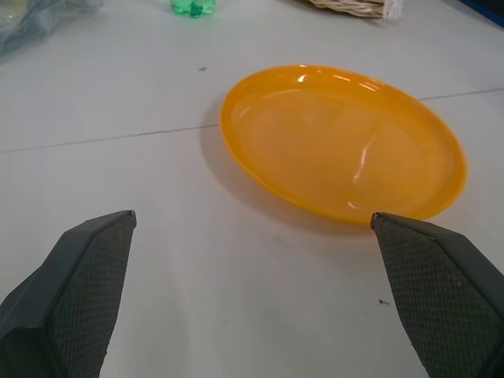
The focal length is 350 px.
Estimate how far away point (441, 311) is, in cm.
7.2
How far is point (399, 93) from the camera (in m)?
0.33
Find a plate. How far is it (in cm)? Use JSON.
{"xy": [341, 141], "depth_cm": 29.2}
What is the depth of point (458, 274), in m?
0.07
